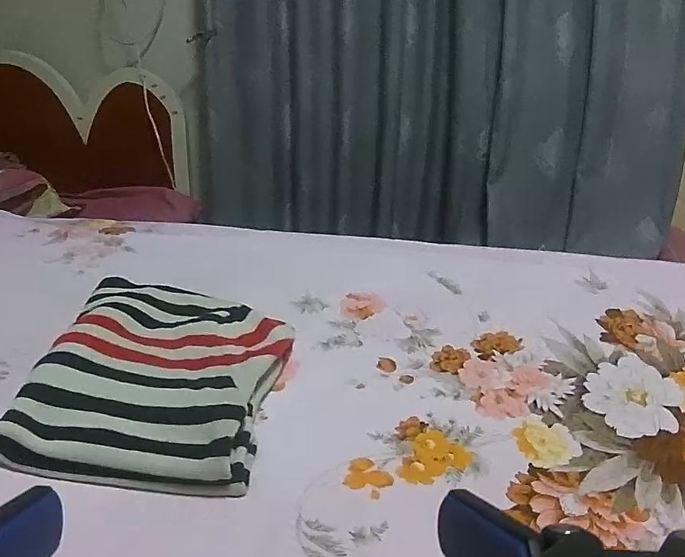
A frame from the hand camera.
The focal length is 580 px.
What distance separates the spot at <76, 115> from the camera? [metres] Tell me briefly.
Answer: 2.11 metres.
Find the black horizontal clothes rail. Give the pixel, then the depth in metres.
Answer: There isn't a black horizontal clothes rail in this view.
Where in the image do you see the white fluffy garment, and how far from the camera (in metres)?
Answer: This photo doesn't show any white fluffy garment.
Along the viewing direction, how far away is the striped garment seen at <149, 392>? [metres] Answer in a sentence.
Answer: I'd estimate 0.50 metres.
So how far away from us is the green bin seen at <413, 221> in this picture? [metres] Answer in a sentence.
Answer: I can't see the green bin here.
